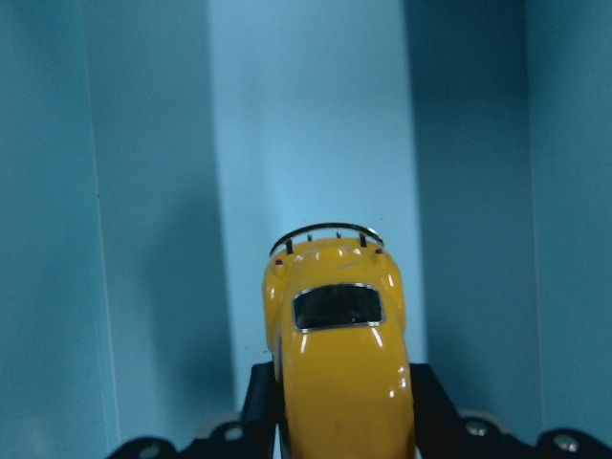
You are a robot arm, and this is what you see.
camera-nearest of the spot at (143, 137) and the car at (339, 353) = the car at (339, 353)
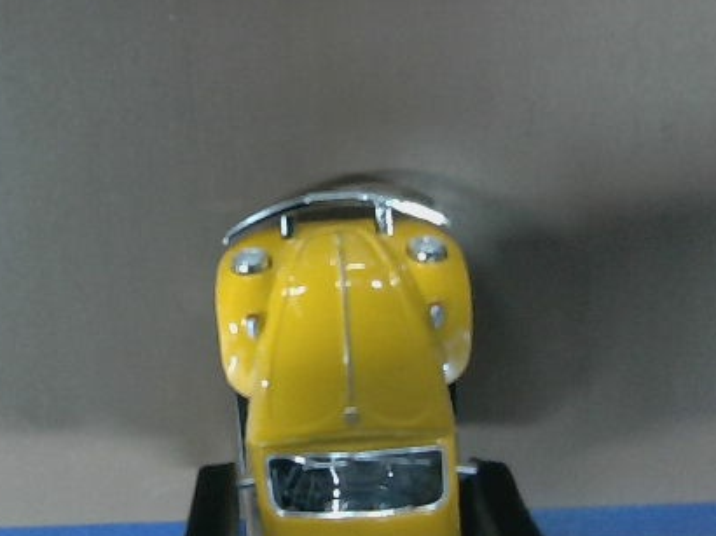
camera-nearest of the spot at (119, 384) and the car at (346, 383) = the car at (346, 383)
